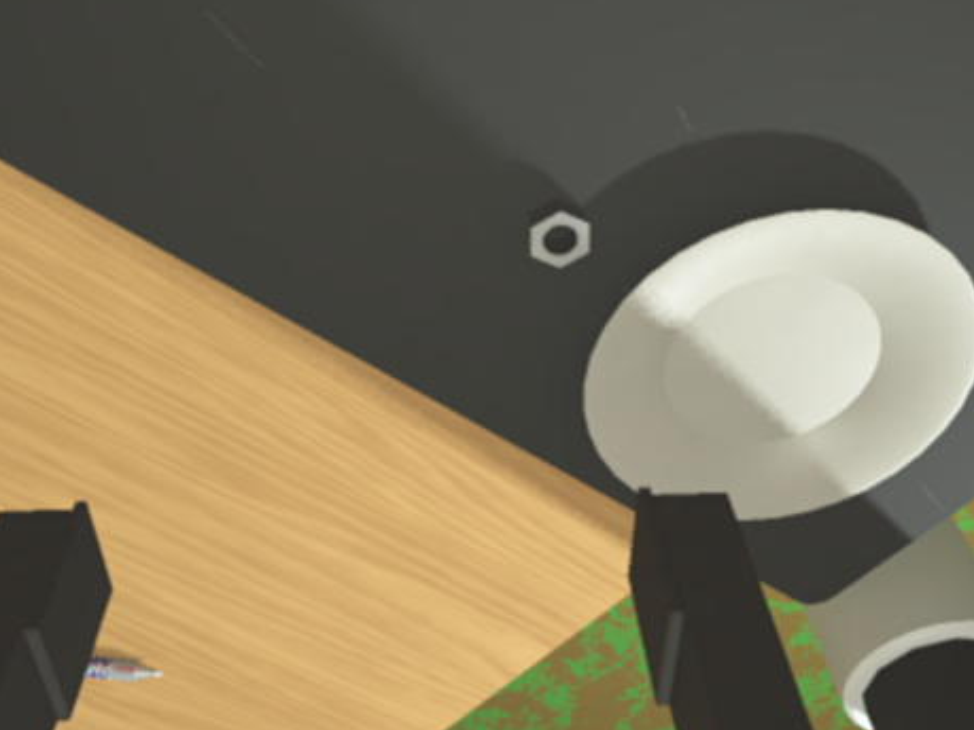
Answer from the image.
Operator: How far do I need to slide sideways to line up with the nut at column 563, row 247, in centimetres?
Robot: Approximately 5.5 cm to the right.
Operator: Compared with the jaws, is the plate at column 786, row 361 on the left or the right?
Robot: Should be right.
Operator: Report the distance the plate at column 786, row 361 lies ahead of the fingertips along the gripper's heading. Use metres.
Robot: Around 0.202 m to go.
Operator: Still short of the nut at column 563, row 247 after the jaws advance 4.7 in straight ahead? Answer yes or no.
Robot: Yes
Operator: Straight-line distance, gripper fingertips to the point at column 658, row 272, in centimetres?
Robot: Estimated at 22.5 cm.
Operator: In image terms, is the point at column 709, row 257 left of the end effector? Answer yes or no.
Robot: No
